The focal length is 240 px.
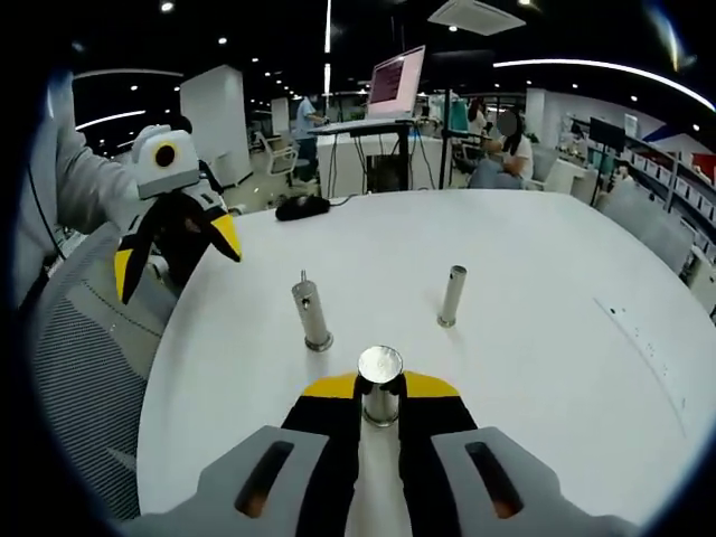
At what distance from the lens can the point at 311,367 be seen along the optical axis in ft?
0.605

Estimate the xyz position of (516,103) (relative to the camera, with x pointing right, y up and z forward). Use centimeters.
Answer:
(355.5, 413.9, 391.1)

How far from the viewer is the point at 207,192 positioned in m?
0.191

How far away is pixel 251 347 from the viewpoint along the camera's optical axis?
0.650 feet

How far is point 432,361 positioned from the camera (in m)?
0.187

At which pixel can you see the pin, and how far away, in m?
(380,384), 0.094 m

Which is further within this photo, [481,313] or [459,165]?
[459,165]

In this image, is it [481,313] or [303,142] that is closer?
[481,313]

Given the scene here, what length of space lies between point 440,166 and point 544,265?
5.967 feet

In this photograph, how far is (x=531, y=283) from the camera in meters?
0.262

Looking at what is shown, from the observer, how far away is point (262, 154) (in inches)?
171.58

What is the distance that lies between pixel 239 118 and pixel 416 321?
5.177m

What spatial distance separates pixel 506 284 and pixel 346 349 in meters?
0.208

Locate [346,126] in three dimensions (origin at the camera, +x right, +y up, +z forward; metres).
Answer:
(-0.061, 0.347, 0.493)

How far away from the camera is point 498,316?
22.3cm

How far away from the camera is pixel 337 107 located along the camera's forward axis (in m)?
4.064

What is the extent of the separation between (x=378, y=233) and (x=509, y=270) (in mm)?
207

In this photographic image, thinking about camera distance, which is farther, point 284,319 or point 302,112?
point 302,112
